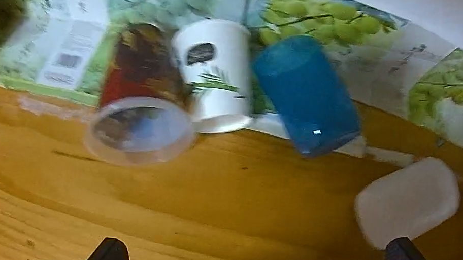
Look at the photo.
### The translucent blue cup located at (309, 98): which way does the white paper cup located at (211, 50) have to move to get there, right or left?
A) right B) left
A

### In the image, is the translucent blue cup located at (309, 98) up or down from the white paper cup located at (211, 50)?
A) up B) down
B

### Is the white paper cup located at (211, 50) too wide for fingers limited to a 2 cm opening?
A) No B) Yes
B

